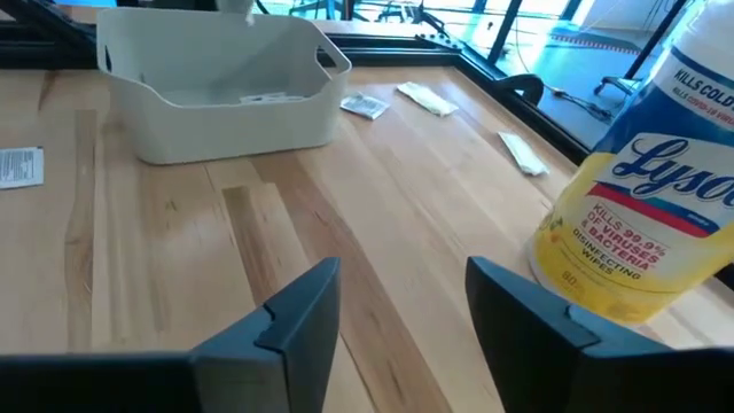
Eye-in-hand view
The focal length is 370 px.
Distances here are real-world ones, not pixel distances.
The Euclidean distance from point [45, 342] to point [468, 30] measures 400.0cm.
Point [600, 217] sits 24.3cm from the camera.
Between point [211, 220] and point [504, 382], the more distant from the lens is point [211, 220].
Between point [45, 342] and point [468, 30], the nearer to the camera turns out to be point [45, 342].
